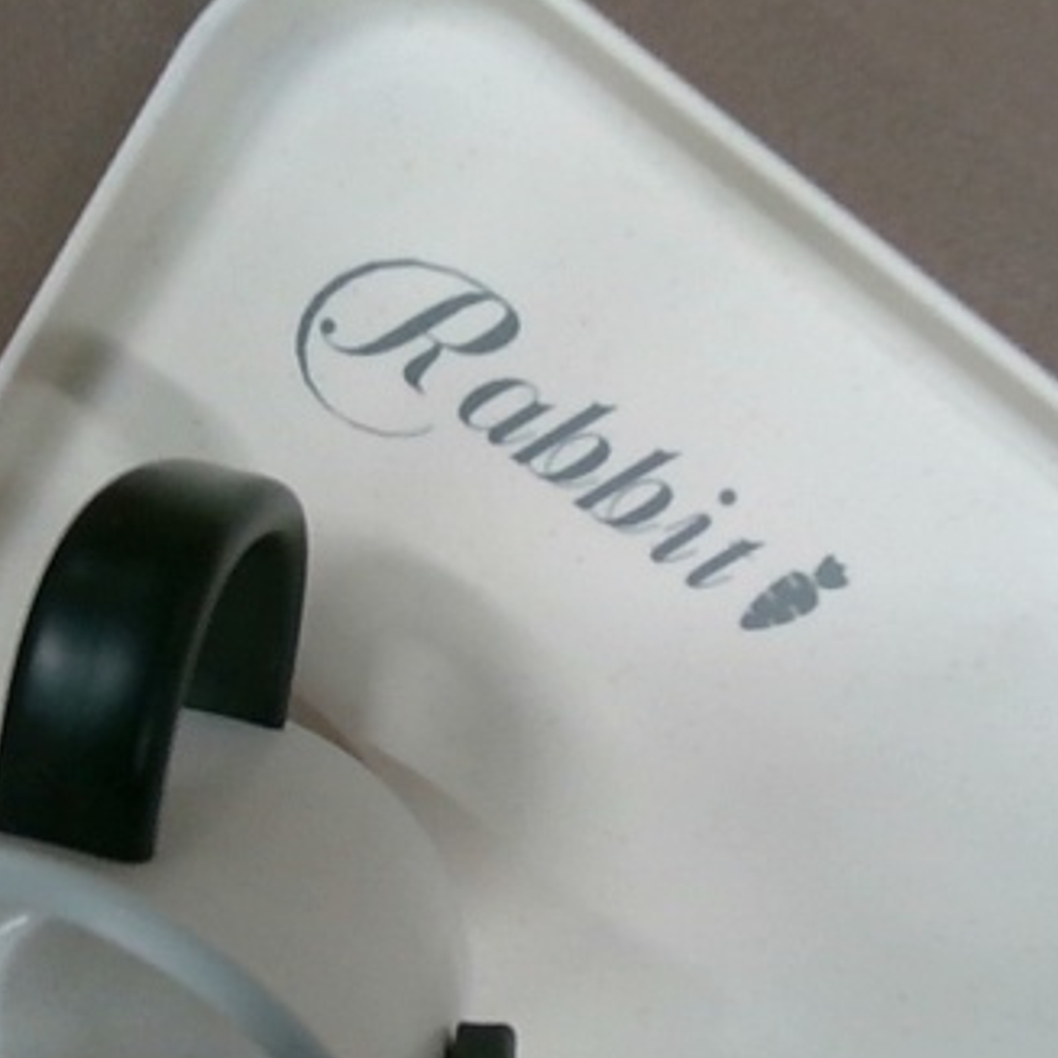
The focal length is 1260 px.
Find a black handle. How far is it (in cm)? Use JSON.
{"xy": [173, 587], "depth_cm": 10.8}
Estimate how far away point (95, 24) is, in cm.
16.9
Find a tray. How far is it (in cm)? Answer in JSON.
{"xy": [972, 871], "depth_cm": 19.8}
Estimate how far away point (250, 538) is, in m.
0.119
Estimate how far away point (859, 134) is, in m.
0.169
